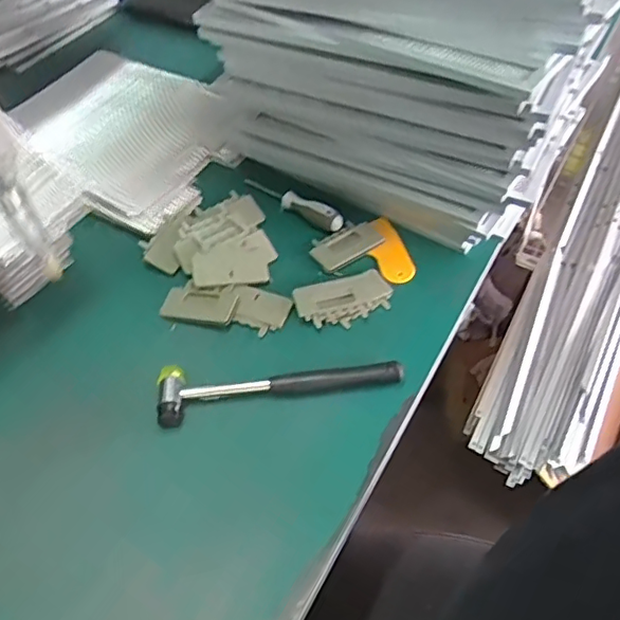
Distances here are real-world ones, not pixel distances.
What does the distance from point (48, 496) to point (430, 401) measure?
82.3 centimetres

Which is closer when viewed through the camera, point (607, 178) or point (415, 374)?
point (415, 374)

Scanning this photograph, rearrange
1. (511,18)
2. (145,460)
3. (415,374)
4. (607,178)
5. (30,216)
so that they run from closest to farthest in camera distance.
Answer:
(30,216), (511,18), (415,374), (145,460), (607,178)

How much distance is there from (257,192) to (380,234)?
0.575 feet

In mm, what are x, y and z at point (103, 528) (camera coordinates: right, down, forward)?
(-229, 242, 664)

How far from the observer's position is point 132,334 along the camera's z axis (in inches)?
26.82

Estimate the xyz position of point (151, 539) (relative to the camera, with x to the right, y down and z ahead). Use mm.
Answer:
(-177, 256, 670)

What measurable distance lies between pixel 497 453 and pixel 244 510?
1.078 ft

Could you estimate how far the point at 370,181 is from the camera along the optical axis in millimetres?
684

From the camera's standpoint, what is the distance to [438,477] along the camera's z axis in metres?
1.288

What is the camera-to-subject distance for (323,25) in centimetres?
54.4

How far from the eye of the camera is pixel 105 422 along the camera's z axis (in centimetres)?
66.7

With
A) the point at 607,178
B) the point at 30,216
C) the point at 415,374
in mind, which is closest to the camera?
the point at 30,216

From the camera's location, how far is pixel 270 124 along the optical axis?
69.0 centimetres

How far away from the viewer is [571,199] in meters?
1.025

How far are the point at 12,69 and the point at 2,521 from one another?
744mm

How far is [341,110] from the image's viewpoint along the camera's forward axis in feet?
2.063

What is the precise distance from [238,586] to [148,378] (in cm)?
25.4

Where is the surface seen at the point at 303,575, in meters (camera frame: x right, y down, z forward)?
(-0.008, 0.296, 0.670)

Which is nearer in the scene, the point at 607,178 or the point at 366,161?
the point at 366,161

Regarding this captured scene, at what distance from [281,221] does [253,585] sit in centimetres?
43.1

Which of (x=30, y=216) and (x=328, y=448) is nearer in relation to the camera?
(x=30, y=216)

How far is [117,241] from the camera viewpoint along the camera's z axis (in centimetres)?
74.2
